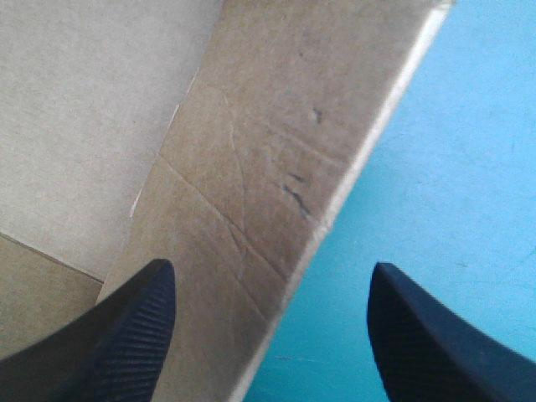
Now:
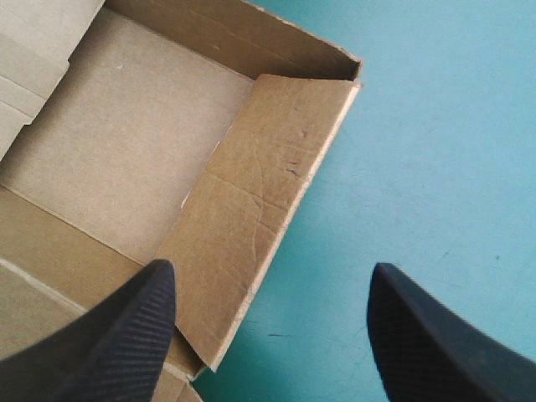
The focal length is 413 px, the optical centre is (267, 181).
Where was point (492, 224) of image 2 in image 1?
out of view
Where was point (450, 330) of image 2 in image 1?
on the gripper
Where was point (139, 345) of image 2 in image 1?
on the gripper
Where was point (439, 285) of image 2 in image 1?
[514, 293]
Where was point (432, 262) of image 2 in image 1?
[506, 262]
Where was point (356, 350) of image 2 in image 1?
hidden
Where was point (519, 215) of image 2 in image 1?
out of view
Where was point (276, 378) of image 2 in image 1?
out of view
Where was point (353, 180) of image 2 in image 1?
[388, 147]
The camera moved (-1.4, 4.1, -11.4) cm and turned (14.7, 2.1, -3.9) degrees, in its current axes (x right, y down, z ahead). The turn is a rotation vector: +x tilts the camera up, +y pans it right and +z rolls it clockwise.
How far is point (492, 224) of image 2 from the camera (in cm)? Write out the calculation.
In image 1: out of view, so can't triangulate
Depth by eye ≈ 31.2 cm
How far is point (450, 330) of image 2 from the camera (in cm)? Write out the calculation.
In image 1: it moves with the camera, so can't triangulate
Depth by eye ≈ 8.4 cm
